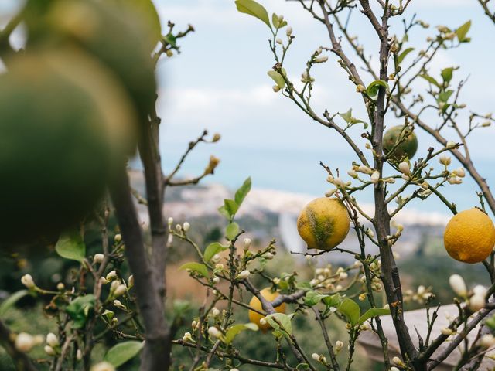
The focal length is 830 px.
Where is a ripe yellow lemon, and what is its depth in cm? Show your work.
Pixel: (323, 223)
Endpoints: (306, 243), (341, 202)
Size in the image = sqrt((341 - 306)**2 + (243 - 202)**2) = 54 px
Real size ~ 6.9 cm
Distance from the camera = focal length * real size / size in the image = 830 * 6.9 / 54 = 106.1 cm
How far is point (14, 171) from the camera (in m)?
0.59
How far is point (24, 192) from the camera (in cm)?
58.9
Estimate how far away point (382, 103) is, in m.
1.09
